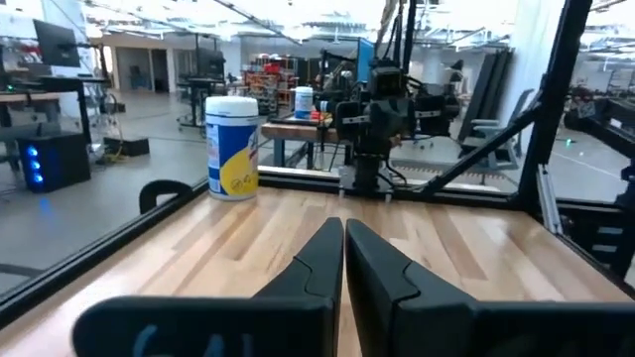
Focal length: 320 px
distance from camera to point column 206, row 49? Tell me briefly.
Close to 511.8 centimeters.

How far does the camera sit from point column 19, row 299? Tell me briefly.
It's about 35.1 centimeters away.

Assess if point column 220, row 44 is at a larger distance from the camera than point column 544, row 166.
yes

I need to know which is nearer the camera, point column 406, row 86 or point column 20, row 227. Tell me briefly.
Point column 406, row 86 is the nearer one.

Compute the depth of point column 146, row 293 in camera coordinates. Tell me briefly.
Depth: 39.3 centimeters.

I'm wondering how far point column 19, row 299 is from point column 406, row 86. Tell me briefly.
Around 61.2 centimeters, point to point.

